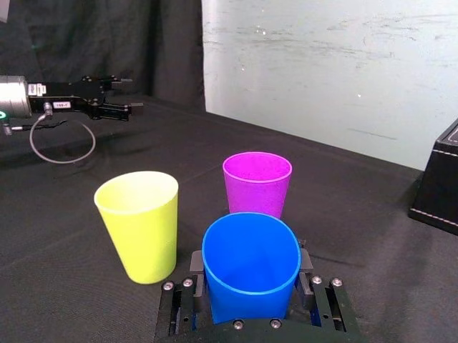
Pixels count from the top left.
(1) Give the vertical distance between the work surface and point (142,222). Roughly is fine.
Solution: Roughly 0.07 m.
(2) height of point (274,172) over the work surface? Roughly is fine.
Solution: Roughly 0.06 m.
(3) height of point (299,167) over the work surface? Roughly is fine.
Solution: Roughly 0.00 m.
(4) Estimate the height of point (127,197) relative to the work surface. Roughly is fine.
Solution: Roughly 0.06 m.
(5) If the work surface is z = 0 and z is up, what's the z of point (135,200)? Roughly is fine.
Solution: Roughly 0.06 m.
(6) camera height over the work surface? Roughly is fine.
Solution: Roughly 0.20 m.
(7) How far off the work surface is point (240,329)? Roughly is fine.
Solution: Roughly 0.10 m.
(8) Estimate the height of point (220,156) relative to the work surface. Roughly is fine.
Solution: Roughly 0.00 m.
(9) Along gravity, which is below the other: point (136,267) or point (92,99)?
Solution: Point (136,267).
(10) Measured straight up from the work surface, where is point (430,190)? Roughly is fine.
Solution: Roughly 0.04 m.
